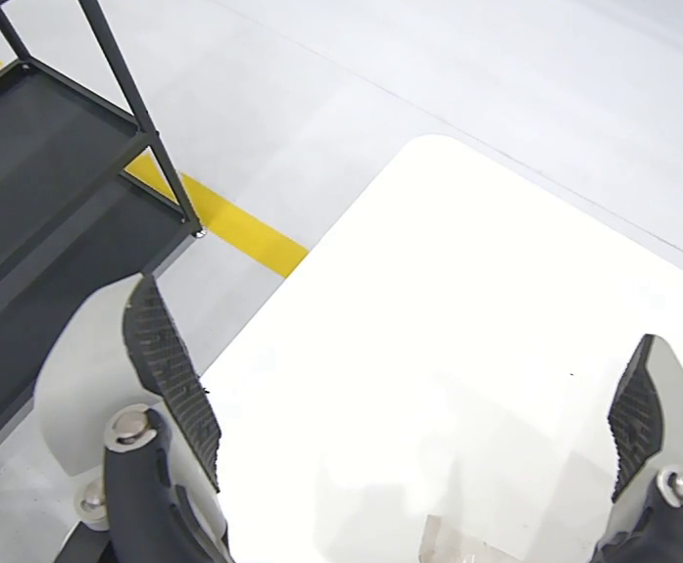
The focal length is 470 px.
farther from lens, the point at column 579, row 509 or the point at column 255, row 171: the point at column 255, row 171
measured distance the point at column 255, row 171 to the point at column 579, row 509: 112 cm
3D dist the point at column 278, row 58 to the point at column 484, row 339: 132 cm
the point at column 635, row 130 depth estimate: 140 cm
